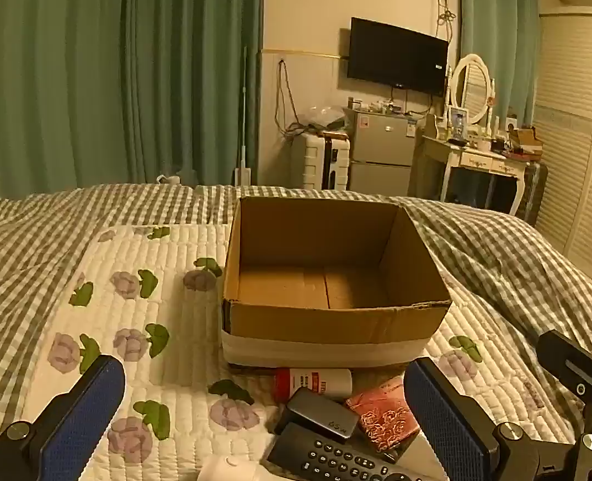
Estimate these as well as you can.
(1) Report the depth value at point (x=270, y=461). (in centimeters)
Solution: 23.9 centimeters
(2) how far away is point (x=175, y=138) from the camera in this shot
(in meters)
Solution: 2.196 meters
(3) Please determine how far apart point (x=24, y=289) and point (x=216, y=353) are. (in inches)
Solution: 10.3 inches
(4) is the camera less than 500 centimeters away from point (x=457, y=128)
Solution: Yes
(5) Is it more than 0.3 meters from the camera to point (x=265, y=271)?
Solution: Yes
